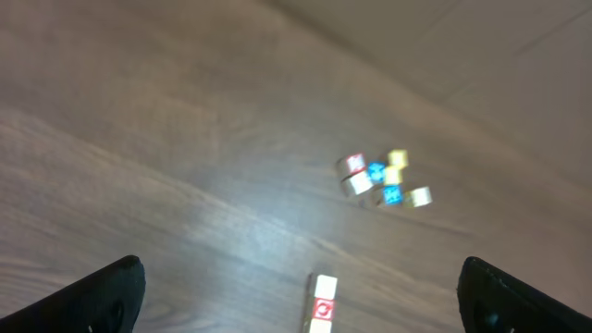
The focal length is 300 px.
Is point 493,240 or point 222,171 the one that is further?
point 493,240

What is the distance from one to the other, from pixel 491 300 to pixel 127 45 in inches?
22.17

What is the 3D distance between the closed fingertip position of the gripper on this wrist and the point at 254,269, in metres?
0.382

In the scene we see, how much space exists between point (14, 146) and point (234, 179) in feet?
0.957

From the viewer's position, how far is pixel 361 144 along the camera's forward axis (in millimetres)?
571

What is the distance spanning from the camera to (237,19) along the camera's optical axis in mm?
555

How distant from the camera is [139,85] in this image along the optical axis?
467 millimetres

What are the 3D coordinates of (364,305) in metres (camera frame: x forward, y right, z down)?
(0.492, 0.111, 0.227)

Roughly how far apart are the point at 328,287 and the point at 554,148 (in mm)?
615

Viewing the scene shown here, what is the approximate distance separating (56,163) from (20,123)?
0.236 ft

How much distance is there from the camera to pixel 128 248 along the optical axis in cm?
40.7

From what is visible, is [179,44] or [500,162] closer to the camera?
[179,44]

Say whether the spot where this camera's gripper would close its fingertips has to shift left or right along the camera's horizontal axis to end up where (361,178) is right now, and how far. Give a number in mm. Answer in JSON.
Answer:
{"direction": "right", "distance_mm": 110}

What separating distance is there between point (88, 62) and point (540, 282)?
3.077 ft

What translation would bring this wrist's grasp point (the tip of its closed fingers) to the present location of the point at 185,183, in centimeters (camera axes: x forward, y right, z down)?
(35.7, -16.8, -1.0)

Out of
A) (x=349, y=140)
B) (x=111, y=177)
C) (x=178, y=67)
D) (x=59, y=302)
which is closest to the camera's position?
(x=59, y=302)

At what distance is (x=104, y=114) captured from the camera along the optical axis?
44.0 centimetres

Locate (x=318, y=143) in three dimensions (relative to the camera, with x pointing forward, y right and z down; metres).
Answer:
(0.542, 0.038, -0.043)

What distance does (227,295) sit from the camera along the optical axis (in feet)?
1.414

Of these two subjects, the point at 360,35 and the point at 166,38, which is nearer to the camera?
the point at 166,38

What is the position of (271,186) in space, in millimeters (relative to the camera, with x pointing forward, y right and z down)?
(493, -43, 31)

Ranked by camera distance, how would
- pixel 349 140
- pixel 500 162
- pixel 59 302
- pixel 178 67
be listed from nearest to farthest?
pixel 59 302
pixel 178 67
pixel 349 140
pixel 500 162

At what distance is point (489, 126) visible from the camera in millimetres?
675

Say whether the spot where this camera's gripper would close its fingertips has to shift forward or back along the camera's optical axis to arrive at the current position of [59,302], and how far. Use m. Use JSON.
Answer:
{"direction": "back", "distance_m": 0.031}

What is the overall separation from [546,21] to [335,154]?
37.0 centimetres

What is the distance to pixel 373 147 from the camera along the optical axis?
1.894 feet

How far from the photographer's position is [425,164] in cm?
60.8
